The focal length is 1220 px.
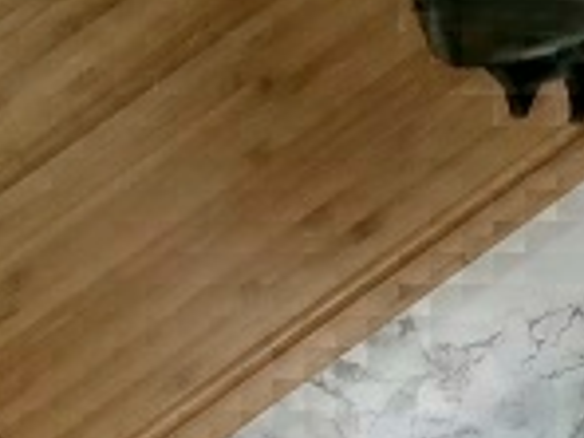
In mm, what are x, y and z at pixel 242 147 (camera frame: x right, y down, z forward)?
(-20, -29, 507)

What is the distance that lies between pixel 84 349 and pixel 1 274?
4.6 centimetres

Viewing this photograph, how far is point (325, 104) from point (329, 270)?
0.07m

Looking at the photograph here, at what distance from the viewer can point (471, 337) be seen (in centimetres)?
51.1

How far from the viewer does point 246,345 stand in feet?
1.64

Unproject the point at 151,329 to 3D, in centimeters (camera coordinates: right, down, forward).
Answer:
(-5.8, 4.6, 50.2)

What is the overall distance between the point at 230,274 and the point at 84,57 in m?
0.11

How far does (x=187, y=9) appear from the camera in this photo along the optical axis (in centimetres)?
51.6

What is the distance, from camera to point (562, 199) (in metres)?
0.52

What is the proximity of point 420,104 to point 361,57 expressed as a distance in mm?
31

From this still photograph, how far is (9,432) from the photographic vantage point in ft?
1.65

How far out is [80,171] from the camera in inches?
20.10

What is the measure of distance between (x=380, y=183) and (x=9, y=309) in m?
0.16

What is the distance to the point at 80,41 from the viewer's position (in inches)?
20.37

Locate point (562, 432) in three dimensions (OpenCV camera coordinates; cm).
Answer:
(11.4, 9.0, 50.5)

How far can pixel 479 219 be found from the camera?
0.50 metres

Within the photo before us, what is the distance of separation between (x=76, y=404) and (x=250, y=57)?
0.526 feet

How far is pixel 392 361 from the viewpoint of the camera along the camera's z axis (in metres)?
0.51
